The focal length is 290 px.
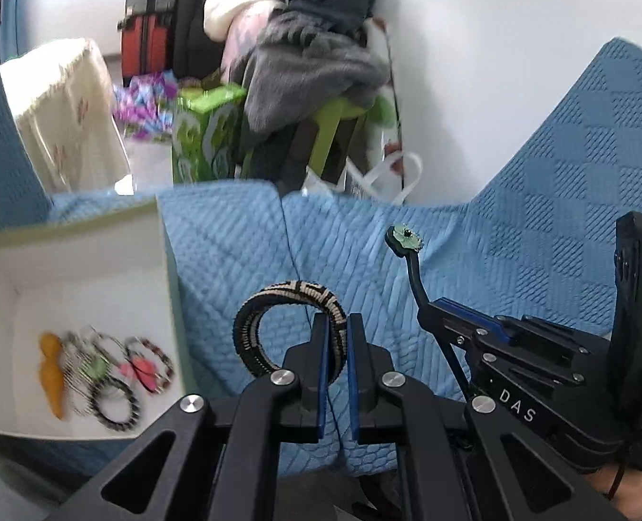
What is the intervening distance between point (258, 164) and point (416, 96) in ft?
1.68

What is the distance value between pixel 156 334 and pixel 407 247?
0.24 meters

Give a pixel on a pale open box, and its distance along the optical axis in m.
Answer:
(164, 257), 0.189 m

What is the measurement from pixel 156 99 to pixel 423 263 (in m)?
1.24

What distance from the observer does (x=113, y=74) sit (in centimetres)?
119.0

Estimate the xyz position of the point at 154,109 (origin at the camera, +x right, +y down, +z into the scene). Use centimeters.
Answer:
(-70.7, -61.8, 95.4)

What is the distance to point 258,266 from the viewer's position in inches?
12.88

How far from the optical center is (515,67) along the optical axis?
1.340ft

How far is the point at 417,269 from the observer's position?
0.20 metres

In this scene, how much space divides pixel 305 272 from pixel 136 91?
4.143ft

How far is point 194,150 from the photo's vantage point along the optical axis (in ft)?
2.19

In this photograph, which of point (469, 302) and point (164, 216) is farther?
point (469, 302)

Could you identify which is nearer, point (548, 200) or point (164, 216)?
point (164, 216)

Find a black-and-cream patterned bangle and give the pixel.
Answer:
[264,309]

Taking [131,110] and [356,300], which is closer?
[356,300]

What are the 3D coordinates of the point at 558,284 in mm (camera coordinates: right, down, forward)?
(376, 44, 351)

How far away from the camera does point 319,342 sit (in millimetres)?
98

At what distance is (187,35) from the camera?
905 millimetres

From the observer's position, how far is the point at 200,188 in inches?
14.47
